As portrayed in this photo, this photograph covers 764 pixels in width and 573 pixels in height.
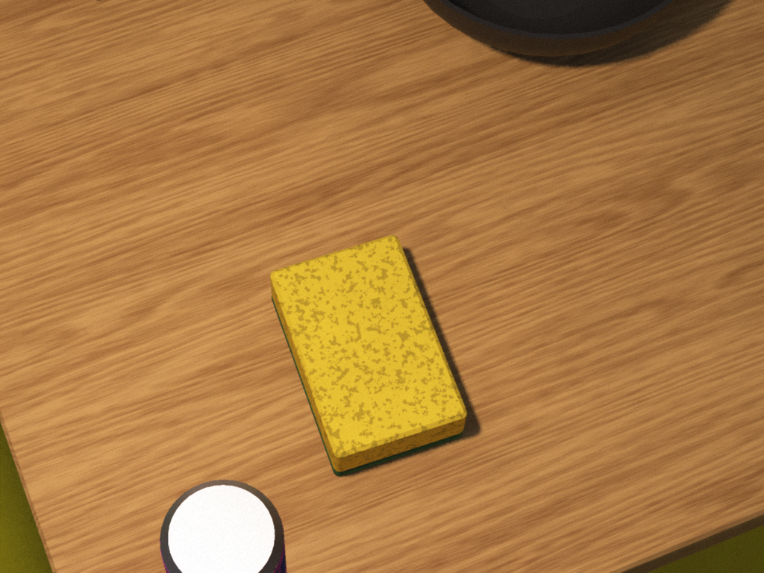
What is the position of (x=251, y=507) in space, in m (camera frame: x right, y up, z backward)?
(-0.056, -0.095, -0.763)

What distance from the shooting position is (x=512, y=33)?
94.6 cm

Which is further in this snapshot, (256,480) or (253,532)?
(256,480)

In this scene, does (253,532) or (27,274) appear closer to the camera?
(253,532)

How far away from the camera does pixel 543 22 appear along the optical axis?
1026mm

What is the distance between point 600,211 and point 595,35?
9.8 cm

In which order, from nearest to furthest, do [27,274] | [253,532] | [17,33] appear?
[253,532] < [27,274] < [17,33]

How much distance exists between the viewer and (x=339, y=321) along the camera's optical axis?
913 millimetres

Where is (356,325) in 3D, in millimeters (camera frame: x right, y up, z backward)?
(-13, -20, -912)

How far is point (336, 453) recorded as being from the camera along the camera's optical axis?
34.80 inches

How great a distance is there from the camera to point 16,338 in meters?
0.938

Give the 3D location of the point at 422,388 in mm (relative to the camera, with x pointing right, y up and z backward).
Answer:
(21, -51, -899)

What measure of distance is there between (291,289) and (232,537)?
194 mm

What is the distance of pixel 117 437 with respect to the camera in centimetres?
91.7

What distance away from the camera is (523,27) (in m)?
1.022

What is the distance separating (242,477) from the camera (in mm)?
909

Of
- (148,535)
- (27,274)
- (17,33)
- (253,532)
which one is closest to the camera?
(253,532)

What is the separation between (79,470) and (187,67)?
0.245 meters

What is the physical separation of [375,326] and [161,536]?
19.7cm

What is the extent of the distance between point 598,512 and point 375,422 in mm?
124

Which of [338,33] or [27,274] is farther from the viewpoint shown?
[338,33]

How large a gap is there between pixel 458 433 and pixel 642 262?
14.5cm

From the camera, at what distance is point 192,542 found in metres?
0.756
